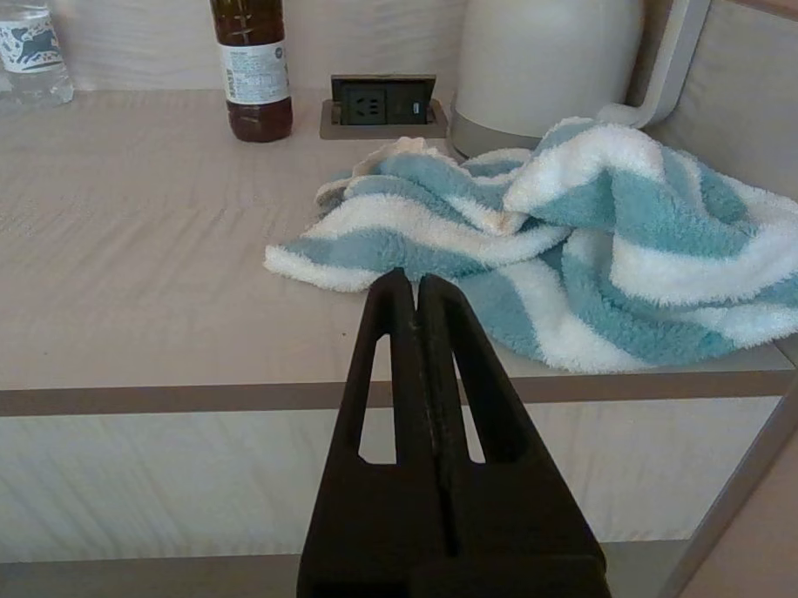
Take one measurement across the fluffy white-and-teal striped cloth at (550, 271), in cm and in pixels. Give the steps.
True size ≈ 12.3 cm
Edges: (523, 354), (601, 123)
Size in pixels = √((601 − 523)² + (354 − 123)²) = 244 px
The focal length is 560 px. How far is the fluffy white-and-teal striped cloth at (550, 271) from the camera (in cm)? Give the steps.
Depth = focal length × true size / size in pixels = 560 × 12.3 / 244 = 28.2 cm
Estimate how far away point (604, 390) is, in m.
0.305
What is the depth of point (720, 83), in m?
0.361
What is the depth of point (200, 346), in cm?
31.9
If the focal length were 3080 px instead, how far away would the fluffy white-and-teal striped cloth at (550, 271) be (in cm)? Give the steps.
Depth = focal length × true size / size in pixels = 3080 × 12.3 / 244 = 155.3 cm
